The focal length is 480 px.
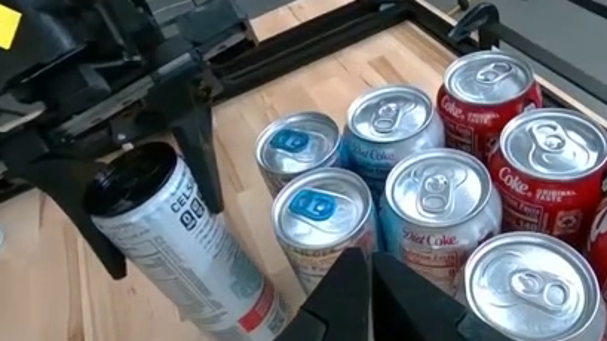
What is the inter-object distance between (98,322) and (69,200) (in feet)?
0.771

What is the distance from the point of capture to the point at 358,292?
0.262 feet

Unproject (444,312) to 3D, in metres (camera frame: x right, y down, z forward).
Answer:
(0.022, 0.022, 0.072)

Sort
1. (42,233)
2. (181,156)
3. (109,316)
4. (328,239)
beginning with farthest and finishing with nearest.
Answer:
1. (42,233)
2. (109,316)
3. (181,156)
4. (328,239)

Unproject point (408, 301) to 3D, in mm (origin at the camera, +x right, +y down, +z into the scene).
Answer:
(17, 21, 76)

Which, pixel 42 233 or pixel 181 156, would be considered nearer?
pixel 181 156

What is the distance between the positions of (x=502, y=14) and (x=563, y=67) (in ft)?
6.971

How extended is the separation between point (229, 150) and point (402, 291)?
51.3 centimetres

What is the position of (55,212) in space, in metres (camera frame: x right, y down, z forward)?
(-0.290, 0.050, 0.578)

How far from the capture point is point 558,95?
0.494 m

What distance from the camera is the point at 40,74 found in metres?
0.242

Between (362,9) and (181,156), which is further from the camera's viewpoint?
(362,9)

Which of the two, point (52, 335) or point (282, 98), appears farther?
point (282, 98)

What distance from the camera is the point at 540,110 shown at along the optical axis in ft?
0.869

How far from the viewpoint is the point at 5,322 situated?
1.575 ft

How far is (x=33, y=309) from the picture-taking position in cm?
48.3

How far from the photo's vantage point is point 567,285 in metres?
0.192

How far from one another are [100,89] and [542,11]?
89.67 inches

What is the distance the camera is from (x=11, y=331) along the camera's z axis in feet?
1.546

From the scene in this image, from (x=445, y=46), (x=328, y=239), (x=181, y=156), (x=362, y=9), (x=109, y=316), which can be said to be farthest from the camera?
(x=362, y=9)

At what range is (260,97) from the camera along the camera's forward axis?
2.103ft

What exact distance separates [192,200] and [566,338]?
18.6 centimetres

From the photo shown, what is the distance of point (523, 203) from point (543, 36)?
6.645 feet
